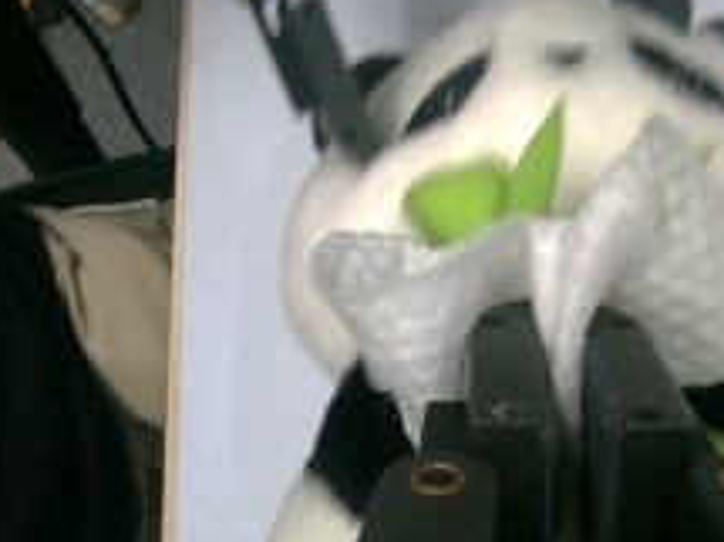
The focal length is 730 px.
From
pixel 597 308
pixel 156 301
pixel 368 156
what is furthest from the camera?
pixel 156 301

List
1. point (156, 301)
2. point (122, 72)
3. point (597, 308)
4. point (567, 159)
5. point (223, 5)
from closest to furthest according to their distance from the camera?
point (597, 308) < point (567, 159) < point (223, 5) < point (156, 301) < point (122, 72)

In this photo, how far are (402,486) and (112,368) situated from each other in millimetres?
322

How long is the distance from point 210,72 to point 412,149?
0.17 meters

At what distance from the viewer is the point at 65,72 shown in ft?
3.92

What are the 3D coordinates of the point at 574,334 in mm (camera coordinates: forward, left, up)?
(91, -27, -8)

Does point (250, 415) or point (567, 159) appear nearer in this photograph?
point (567, 159)

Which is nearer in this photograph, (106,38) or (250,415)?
(250,415)

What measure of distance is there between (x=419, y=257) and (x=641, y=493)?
0.05 meters

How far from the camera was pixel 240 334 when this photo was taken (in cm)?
25.7

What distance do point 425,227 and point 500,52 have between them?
44 millimetres

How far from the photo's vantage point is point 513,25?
15.8 centimetres

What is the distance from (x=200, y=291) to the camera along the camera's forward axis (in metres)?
0.27

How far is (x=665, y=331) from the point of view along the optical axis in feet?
0.33

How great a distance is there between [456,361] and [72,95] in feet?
1.70

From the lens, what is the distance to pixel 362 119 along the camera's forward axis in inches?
6.28

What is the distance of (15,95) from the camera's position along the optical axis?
52.4 cm

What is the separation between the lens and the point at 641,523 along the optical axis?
70 mm

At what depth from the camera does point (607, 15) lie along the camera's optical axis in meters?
0.16

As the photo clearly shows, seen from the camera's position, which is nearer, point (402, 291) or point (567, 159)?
point (402, 291)

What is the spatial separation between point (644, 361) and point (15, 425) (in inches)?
12.15

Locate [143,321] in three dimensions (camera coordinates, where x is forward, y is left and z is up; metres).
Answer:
(0.366, 0.101, -0.024)

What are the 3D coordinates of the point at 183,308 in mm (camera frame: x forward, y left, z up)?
(266, 60, -13)
